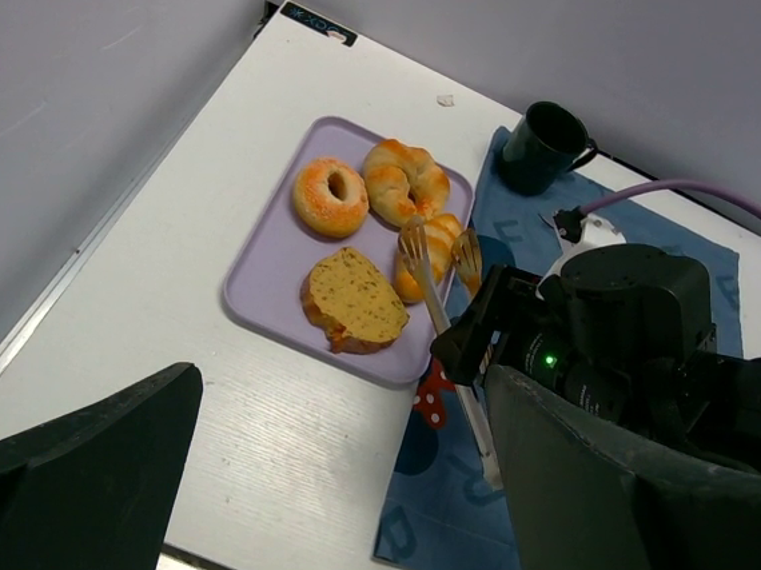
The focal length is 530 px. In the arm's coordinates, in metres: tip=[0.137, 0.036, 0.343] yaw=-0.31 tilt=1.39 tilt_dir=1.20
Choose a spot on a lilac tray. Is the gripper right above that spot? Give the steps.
Lilac tray: at (279, 252)
Going straight down, the gripper lands at: (228, 523)
Offset right in the image ≈ 0.018 m
Offset up in the image ≈ 0.267 m
Image right, in the arm's axes = (cos(yaw), sin(yaw)) = (cos(-0.31), sin(-0.31)) = (0.952, -0.305)
Image up, in the arm's axes = (-sin(yaw), cos(yaw)) = (0.305, 0.952)
Move = offset right × image right + offset up × image up = 0.018 × (0.952, -0.305) + 0.267 × (0.305, 0.952) = (0.099, 0.249) m
Target = tip + move = (0.137, 0.036) + (0.099, 0.249) = (0.236, 0.285) m
Length of the move = √(0.099² + 0.249²) = 0.268 m
Lined up (within 0.02 m)? 0.268 ≥ 0.02, so no
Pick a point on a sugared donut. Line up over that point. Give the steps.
Sugared donut: at (330, 195)
Going straight down, the gripper lands at: (228, 523)
Offset right in the image ≈ 0.062 m
Offset up in the image ≈ 0.328 m
Image right, in the arm's axes = (cos(yaw), sin(yaw)) = (cos(-0.31), sin(-0.31)) = (0.952, -0.305)
Image up, in the arm's axes = (-sin(yaw), cos(yaw)) = (0.305, 0.952)
Move = offset right × image right + offset up × image up = 0.062 × (0.952, -0.305) + 0.328 × (0.305, 0.952) = (0.159, 0.293) m
Target = tip + move = (0.137, 0.036) + (0.159, 0.293) = (0.296, 0.329) m
Length of the move = √(0.159² + 0.293²) = 0.333 m
Lined up before the move (within 0.02 m)? 0.333 ≥ 0.02, so no
